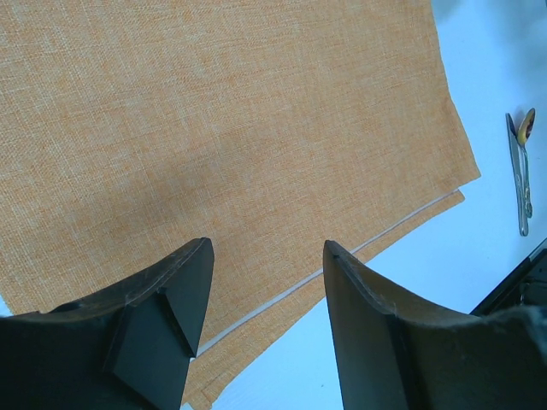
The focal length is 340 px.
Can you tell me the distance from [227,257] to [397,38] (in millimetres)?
300

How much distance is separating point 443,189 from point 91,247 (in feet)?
1.227

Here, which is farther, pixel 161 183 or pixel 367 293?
pixel 161 183

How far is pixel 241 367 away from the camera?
30.0 cm

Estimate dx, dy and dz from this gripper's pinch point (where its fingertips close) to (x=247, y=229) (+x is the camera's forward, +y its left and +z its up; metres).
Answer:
(0.148, 0.022, -0.002)

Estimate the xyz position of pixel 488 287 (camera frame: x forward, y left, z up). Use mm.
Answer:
(474, -302, -113)

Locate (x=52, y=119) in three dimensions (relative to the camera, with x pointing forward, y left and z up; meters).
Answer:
(0.229, 0.155, 0.062)

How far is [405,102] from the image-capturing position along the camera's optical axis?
0.377 m

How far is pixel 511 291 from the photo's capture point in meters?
0.498

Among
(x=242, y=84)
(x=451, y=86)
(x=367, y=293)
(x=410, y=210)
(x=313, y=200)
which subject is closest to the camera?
(x=367, y=293)

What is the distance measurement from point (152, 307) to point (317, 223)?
26.1cm

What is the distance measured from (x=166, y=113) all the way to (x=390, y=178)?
24.3 centimetres

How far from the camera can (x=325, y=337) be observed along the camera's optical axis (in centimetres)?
34.3

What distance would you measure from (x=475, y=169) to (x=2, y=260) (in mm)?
472

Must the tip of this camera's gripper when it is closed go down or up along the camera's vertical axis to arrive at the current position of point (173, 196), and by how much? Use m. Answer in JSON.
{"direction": "up", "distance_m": 0.026}

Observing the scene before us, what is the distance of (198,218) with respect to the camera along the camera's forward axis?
0.277m

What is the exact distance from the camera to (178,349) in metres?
0.101

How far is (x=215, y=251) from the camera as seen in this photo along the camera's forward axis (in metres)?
0.285

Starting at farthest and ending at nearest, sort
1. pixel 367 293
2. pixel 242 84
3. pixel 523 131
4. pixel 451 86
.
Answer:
pixel 523 131 > pixel 451 86 > pixel 242 84 > pixel 367 293

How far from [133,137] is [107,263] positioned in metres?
0.097

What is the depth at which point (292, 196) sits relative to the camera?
31.8 cm

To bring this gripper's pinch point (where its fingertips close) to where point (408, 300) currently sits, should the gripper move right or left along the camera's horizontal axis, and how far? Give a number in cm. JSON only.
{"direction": "right", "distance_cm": 3.6}

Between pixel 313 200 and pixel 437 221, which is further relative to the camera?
pixel 437 221

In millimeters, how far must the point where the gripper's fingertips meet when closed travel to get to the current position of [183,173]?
148

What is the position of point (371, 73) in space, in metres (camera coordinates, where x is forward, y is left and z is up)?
(0.356, -0.101, 0.145)

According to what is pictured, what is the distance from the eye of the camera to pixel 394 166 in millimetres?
374

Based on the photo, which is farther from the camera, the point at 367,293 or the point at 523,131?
the point at 523,131
